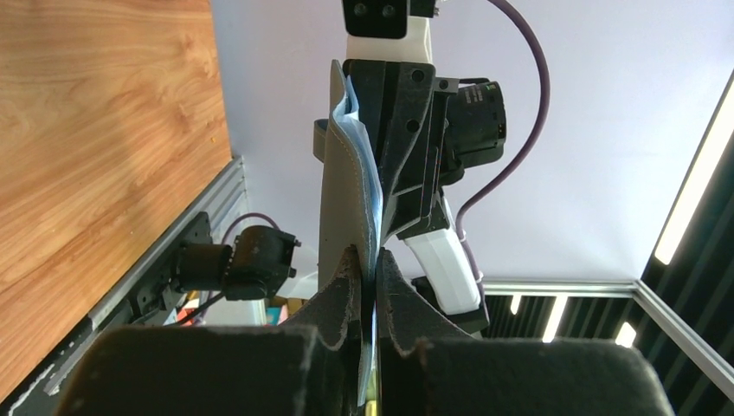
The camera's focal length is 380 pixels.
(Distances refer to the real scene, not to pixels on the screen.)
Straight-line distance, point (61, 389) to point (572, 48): 0.828 m.
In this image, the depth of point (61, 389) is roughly 0.306 m.
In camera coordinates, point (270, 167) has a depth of 0.757 m.
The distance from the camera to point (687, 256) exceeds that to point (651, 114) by 1.339 m.
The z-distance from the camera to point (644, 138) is 0.735 m.
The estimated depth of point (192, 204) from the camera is 0.549 m.
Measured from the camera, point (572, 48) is 0.656 m away.
